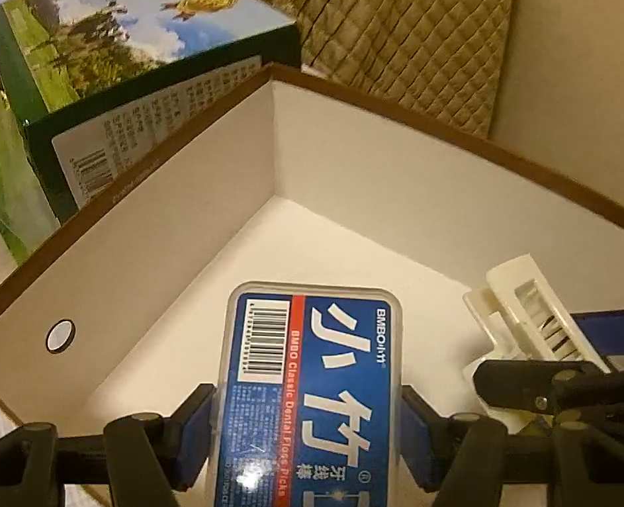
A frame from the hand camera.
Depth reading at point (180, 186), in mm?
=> 267
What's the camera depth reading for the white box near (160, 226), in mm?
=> 265
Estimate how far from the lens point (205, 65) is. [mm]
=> 295
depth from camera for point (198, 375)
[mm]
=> 283
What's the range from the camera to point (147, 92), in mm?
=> 280
